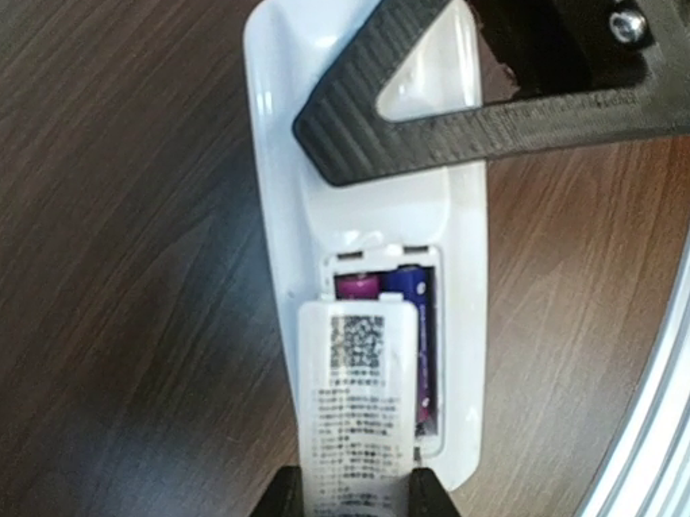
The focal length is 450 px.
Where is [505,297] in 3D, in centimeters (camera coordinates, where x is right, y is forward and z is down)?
(8.9, 24.1, 2.2)

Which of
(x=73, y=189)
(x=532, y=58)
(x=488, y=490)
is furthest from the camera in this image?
(x=73, y=189)

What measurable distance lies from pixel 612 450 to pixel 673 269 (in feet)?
0.410

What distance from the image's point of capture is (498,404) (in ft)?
0.749

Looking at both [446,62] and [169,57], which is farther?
[169,57]

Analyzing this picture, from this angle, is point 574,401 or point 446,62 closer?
point 446,62

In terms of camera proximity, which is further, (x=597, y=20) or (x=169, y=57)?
(x=169, y=57)

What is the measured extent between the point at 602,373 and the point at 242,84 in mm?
281

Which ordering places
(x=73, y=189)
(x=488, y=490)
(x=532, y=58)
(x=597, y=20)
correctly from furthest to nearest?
(x=73, y=189), (x=488, y=490), (x=532, y=58), (x=597, y=20)

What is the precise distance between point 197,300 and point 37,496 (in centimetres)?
16.5

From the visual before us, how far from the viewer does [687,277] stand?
0.248 m

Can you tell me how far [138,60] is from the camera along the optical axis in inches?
10.62

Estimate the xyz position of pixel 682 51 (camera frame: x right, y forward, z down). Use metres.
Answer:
(0.059, 0.059, -0.036)

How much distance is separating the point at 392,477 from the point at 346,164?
62 millimetres

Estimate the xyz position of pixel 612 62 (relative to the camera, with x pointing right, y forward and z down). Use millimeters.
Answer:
(51, 71, -37)

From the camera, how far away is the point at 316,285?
0.308 ft

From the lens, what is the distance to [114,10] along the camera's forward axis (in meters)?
0.281

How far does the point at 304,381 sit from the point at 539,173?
0.227m

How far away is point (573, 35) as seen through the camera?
7.7 cm

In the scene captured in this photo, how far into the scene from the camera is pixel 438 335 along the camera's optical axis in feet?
0.317

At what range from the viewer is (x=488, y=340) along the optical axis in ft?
0.775

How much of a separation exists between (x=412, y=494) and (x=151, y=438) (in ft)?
0.611

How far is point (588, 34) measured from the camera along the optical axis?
0.236 feet
